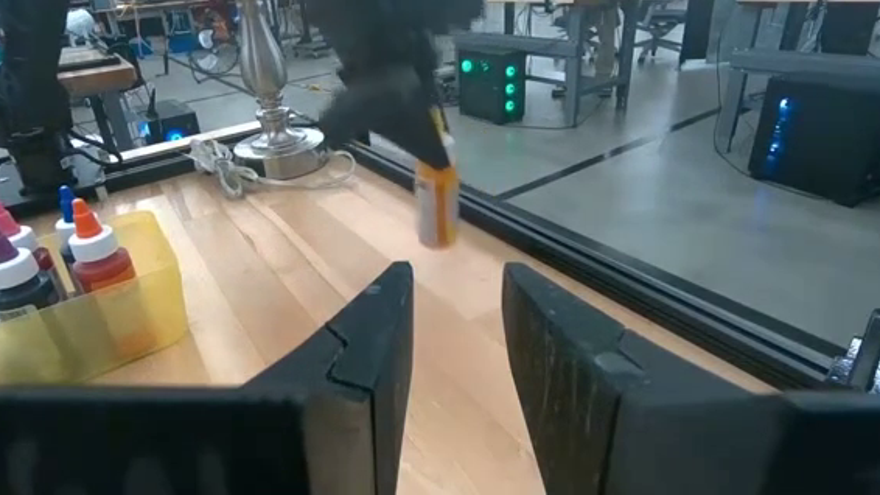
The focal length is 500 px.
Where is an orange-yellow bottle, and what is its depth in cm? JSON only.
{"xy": [439, 184], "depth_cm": 39.5}
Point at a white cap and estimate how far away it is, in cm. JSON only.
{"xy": [6, 274], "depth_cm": 31.0}
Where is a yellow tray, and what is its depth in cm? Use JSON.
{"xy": [69, 341], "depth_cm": 32.8}
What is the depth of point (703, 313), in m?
0.350
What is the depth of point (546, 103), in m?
4.512
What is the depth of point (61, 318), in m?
0.318
